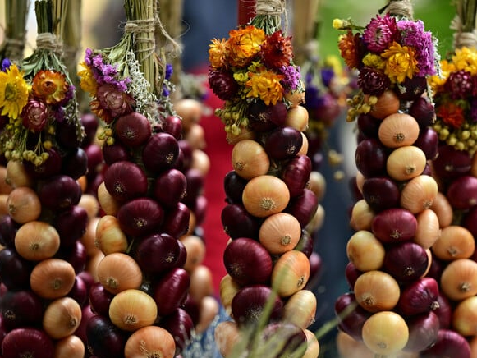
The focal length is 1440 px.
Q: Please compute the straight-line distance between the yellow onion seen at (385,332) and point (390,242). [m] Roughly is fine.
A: roughly 0.1 metres
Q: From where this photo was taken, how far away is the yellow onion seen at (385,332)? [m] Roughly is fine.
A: roughly 1.5 metres
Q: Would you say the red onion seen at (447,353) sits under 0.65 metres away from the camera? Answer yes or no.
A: no
